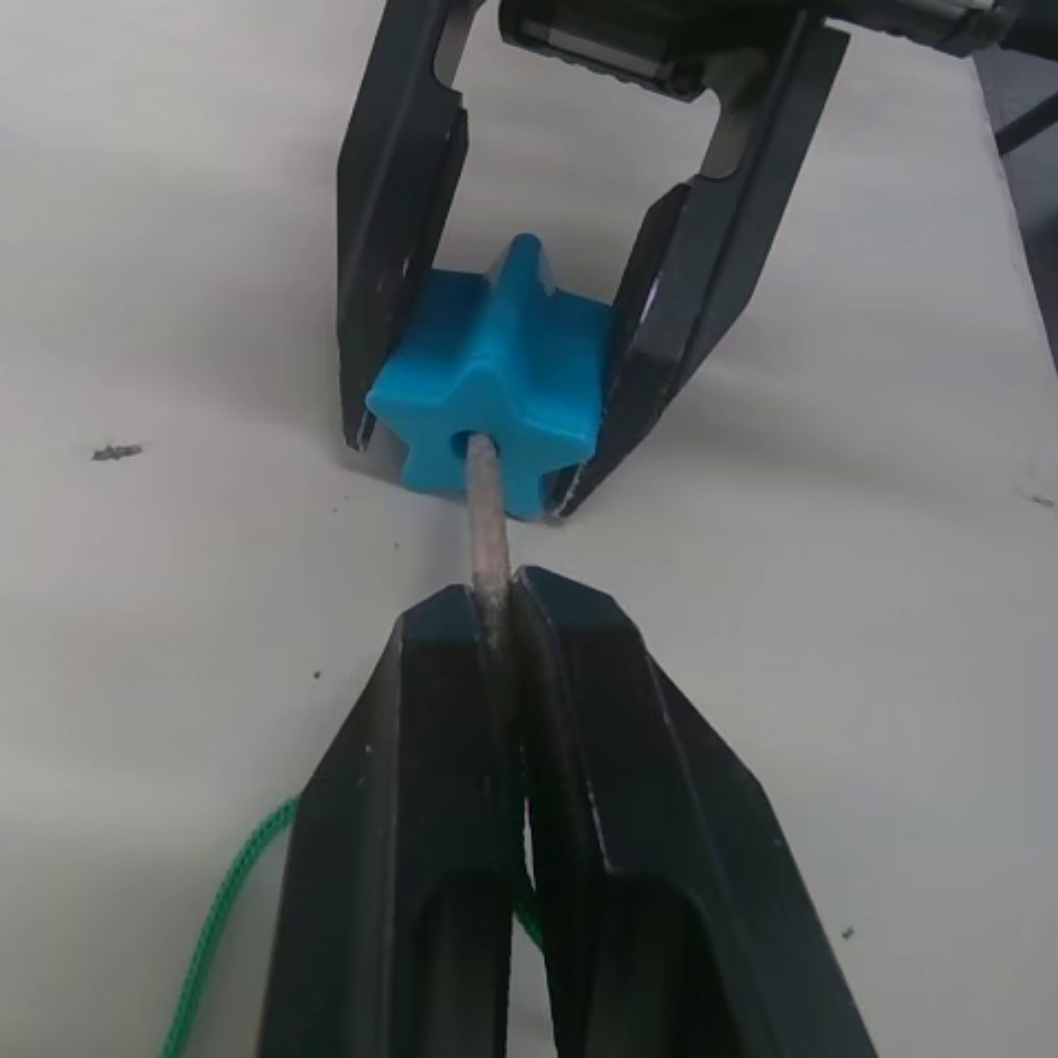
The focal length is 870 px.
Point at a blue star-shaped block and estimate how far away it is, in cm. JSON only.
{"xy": [499, 358], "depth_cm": 11.4}
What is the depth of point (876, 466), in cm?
15.2
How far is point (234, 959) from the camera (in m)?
0.097
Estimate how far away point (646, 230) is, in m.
0.122
